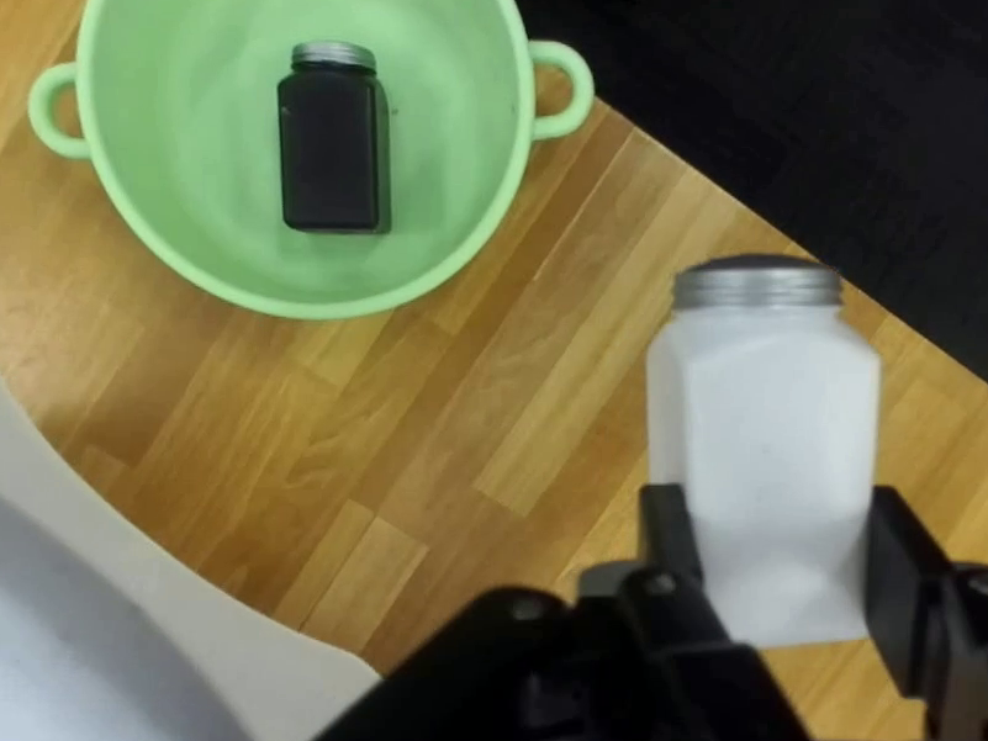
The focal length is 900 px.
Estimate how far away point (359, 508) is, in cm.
39.6
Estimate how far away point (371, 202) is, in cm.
34.0
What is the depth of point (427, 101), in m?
0.372
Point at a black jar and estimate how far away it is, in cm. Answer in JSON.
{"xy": [329, 151], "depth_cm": 33.5}
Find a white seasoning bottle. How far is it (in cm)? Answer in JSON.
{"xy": [764, 408], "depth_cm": 15.3}
